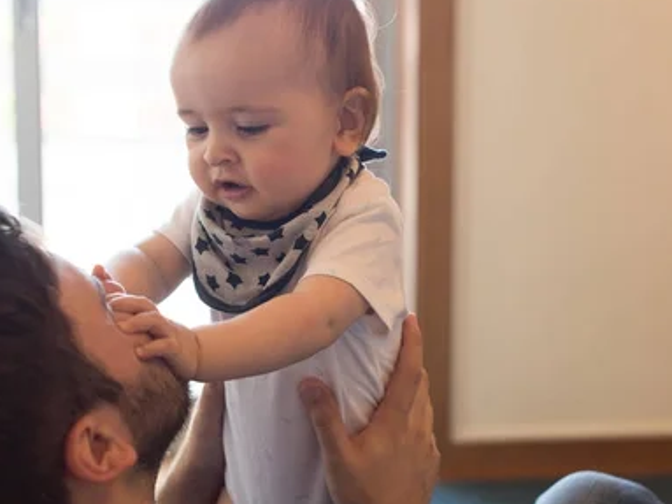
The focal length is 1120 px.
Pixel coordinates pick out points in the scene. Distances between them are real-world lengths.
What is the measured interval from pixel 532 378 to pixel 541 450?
0.54 feet

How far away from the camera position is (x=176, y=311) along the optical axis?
2385mm

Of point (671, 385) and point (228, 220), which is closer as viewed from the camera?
point (228, 220)

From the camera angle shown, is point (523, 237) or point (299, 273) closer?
point (299, 273)

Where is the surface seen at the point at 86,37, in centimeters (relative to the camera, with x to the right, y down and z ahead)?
(-55, -48, 246)

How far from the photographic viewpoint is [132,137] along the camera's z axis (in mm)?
2511

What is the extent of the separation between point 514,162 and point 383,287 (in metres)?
1.53

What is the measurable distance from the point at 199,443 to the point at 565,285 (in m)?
1.51

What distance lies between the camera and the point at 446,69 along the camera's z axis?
241 cm

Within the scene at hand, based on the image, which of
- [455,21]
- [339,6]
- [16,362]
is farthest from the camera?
[455,21]

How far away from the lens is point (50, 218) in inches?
98.5

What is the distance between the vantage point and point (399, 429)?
42.3 inches

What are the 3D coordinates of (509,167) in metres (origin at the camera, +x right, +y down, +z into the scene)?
(0.38, -0.18, 2.47)

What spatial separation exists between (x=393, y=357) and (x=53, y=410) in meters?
0.44

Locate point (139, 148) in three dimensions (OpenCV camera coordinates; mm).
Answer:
(-444, -234, 2512)

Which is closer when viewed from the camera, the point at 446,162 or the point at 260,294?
the point at 260,294

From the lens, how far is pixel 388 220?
3.37ft

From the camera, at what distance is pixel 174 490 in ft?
3.94

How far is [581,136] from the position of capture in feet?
8.15

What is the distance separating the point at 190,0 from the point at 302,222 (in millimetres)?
1590

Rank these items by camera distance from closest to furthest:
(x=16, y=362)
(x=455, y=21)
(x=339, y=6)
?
1. (x=16, y=362)
2. (x=339, y=6)
3. (x=455, y=21)

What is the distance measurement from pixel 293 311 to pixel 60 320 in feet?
0.80

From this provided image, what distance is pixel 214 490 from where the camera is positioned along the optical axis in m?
1.21
